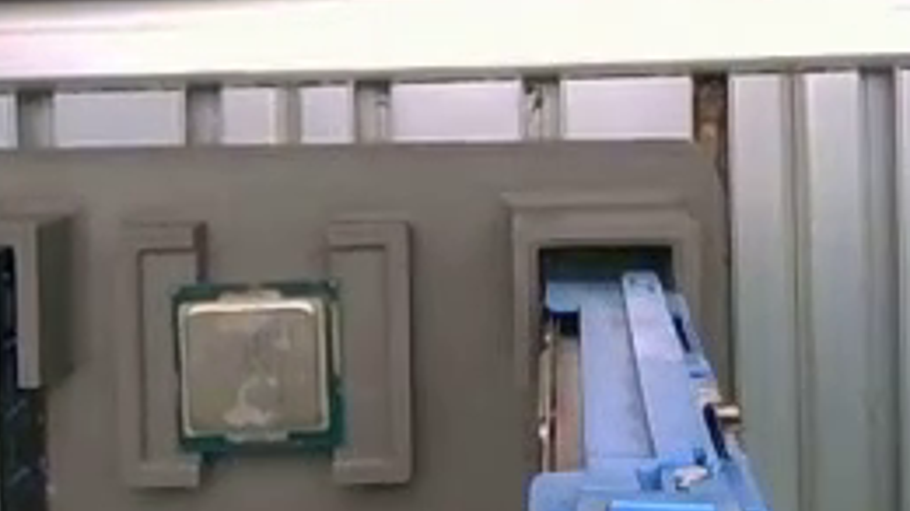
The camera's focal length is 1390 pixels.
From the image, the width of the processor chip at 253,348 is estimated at 35 mm.
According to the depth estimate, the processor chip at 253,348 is 307 mm from the camera.
